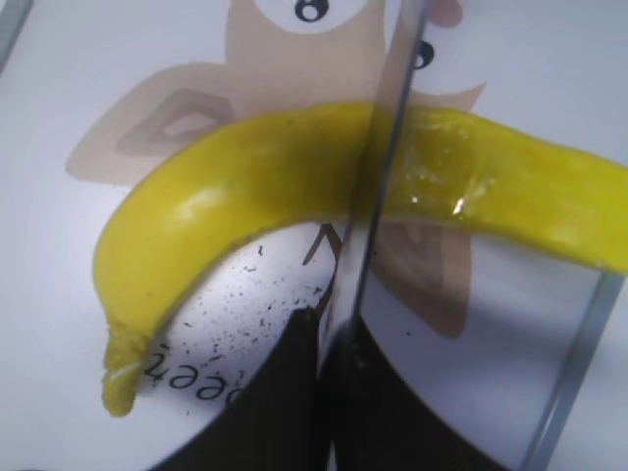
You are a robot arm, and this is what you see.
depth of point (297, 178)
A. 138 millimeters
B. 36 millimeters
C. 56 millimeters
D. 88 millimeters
A. 138 millimeters
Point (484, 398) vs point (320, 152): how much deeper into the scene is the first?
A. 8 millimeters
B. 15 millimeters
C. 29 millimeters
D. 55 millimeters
C. 29 millimeters
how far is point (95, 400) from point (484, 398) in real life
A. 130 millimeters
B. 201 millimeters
A. 130 millimeters
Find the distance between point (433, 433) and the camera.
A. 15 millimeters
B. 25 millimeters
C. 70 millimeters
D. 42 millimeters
C. 70 millimeters
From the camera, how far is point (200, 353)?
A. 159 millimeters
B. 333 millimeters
A. 159 millimeters
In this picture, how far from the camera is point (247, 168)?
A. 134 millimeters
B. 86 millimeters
A. 134 millimeters
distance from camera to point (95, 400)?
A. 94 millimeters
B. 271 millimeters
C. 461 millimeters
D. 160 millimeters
D. 160 millimeters
